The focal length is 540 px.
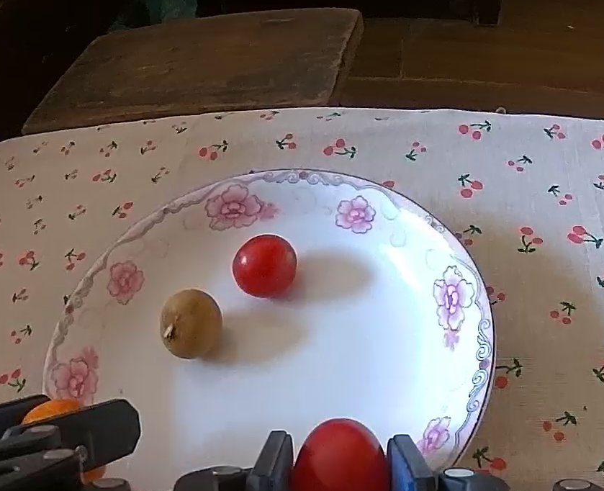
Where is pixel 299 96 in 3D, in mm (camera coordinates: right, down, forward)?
(-2, -105, 367)

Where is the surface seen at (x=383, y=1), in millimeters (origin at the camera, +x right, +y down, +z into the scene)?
(136, -438, 879)

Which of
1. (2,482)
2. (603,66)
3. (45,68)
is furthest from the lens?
(603,66)

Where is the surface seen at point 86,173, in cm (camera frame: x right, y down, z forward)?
(-15.3, -5.4, 36.0)

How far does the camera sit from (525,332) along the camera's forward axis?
8.58 inches

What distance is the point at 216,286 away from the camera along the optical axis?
257 mm

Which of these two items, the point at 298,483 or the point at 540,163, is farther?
the point at 540,163

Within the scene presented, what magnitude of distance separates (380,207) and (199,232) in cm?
9.1

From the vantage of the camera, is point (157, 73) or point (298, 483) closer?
point (298, 483)

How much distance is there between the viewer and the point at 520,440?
187mm

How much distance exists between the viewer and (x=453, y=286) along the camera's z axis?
0.688 feet

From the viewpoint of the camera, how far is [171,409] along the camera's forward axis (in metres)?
0.22

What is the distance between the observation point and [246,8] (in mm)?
923

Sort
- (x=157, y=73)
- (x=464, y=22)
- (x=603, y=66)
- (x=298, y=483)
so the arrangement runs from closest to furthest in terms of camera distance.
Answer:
(x=298, y=483) → (x=157, y=73) → (x=603, y=66) → (x=464, y=22)

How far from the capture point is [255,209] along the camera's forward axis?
268mm

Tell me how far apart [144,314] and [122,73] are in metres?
0.28

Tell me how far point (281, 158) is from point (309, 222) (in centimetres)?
7.6

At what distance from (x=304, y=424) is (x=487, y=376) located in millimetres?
75

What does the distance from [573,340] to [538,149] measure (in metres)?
0.13

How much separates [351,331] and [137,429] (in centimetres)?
10.2

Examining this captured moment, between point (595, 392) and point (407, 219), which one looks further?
point (407, 219)

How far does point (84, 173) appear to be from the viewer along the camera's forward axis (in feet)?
1.18

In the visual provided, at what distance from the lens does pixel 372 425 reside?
0.20 metres
